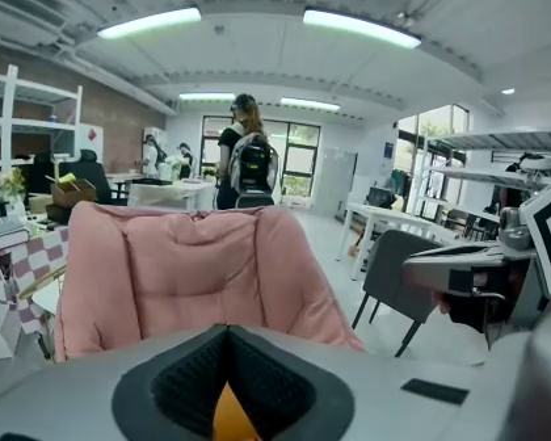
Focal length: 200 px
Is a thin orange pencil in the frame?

no

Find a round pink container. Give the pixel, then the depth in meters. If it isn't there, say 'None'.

None

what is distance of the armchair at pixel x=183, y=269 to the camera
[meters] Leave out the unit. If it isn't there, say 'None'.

0.43

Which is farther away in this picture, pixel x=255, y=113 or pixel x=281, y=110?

pixel x=281, y=110

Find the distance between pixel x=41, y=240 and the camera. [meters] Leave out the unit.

0.46

